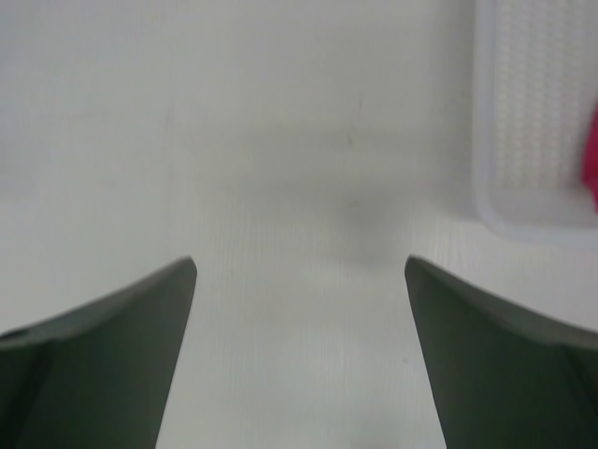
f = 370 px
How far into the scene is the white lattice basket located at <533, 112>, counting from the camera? 38.0 cm
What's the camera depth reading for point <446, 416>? 11.3 cm
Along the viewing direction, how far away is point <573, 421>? 6.3 cm
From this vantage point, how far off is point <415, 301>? 14.3 cm
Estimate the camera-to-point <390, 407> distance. 40.7 cm
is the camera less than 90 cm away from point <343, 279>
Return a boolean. true
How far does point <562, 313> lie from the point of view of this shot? 38.3 cm
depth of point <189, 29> 45.1 cm
